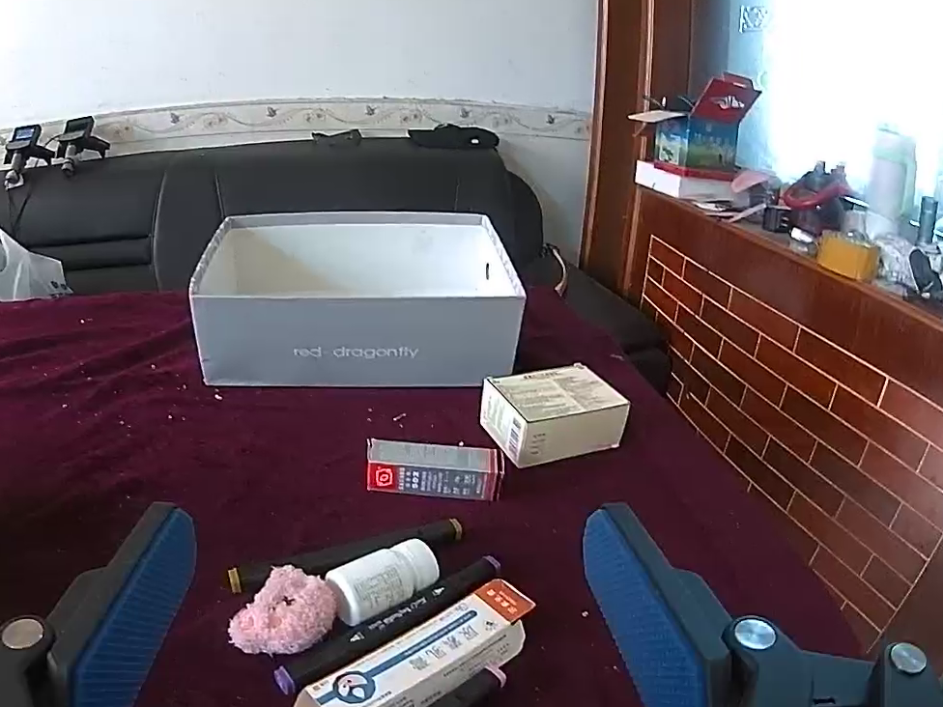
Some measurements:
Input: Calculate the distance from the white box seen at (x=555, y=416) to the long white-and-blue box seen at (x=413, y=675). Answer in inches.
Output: About 9.4 inches.
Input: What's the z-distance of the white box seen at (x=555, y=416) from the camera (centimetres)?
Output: I'd say 43.6 centimetres.
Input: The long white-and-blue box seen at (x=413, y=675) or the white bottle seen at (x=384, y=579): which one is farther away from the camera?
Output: The white bottle, by depth.
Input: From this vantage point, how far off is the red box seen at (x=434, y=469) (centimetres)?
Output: About 40.4 centimetres from the camera.
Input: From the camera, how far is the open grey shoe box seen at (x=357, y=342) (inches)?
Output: Its depth is about 20.4 inches.
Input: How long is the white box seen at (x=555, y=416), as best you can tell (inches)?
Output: close to 4.8 inches
